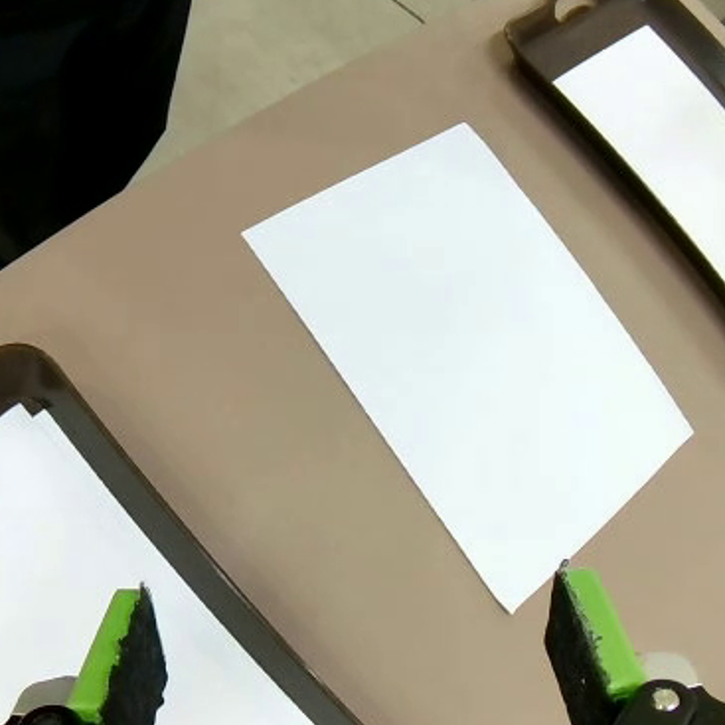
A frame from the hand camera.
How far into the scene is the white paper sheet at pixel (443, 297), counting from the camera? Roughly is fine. 0.47 m.
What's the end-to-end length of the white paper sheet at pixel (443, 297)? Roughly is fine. 0.29 m.
